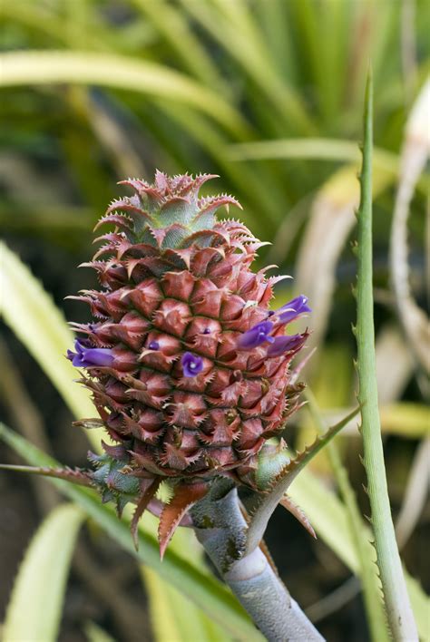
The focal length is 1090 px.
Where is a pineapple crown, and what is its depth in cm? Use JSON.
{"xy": [166, 211], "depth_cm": 30.3}
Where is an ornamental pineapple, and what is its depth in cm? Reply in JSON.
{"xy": [182, 348], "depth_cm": 30.1}
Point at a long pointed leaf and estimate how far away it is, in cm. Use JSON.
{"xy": [369, 409], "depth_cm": 28.7}
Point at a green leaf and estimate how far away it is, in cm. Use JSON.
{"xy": [283, 481], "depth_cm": 28.2}
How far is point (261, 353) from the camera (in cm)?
30.2
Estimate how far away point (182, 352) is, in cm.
30.1
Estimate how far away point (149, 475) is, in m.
0.305
